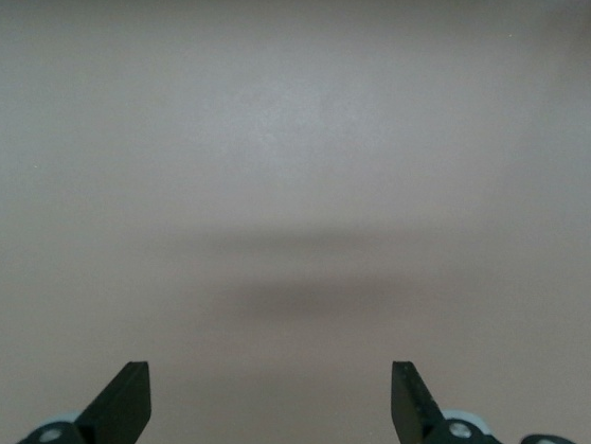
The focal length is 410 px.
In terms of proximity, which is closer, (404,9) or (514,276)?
(404,9)

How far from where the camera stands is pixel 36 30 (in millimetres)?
544

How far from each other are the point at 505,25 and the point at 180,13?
1.418 feet

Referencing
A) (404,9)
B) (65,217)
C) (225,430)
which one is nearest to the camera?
(404,9)

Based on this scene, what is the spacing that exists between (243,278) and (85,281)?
228 millimetres

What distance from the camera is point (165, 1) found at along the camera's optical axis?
1.759ft

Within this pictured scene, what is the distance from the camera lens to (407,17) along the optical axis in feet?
1.753

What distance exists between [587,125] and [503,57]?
0.149 m

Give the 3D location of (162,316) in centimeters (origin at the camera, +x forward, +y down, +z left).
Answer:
(59.5, 13.6, 19.2)

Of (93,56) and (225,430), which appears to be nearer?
(93,56)

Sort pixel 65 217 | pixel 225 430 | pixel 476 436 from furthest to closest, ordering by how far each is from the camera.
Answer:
pixel 225 430
pixel 65 217
pixel 476 436

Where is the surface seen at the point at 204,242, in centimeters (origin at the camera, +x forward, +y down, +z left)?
(57.9, 2.8, 12.8)

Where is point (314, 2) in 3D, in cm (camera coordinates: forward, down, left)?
(53.4, -29.0, -2.4)

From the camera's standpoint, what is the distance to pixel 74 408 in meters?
0.615

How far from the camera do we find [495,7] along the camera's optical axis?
0.531m

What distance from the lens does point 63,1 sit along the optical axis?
53.8 centimetres

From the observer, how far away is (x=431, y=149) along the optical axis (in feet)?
1.828

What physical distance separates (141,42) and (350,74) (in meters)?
0.283

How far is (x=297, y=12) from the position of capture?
53.5 centimetres

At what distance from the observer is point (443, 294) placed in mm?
584

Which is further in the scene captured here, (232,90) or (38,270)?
(38,270)

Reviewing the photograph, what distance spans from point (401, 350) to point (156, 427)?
384 mm

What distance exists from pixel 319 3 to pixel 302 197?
0.258 meters
